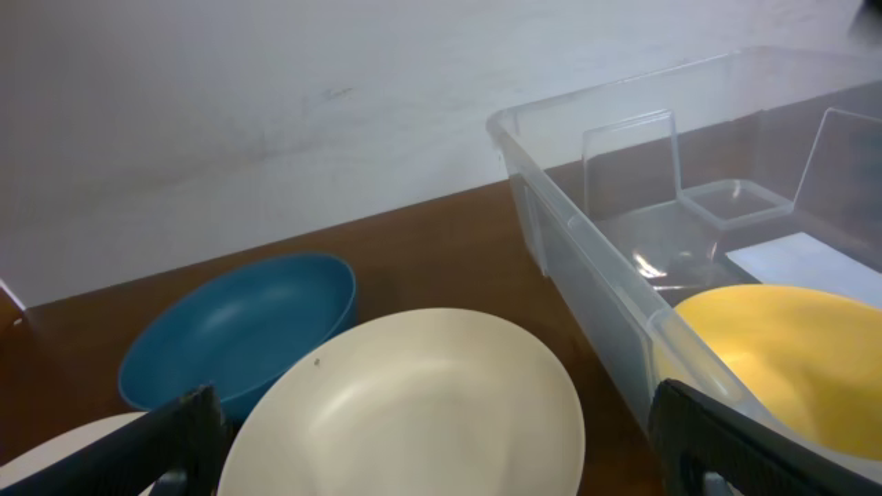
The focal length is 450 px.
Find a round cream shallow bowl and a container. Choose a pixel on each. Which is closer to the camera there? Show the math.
Round cream shallow bowl: pixel (427, 407), depth ≈ 31.3 cm
Container: pixel (686, 163), depth ≈ 46.1 cm
Depths: 31.3 < 46.1
Closer: round cream shallow bowl
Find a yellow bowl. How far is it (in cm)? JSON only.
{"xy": [794, 336], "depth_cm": 25.1}
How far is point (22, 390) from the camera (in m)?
0.450
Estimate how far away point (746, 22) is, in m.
0.574
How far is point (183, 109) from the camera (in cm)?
52.4
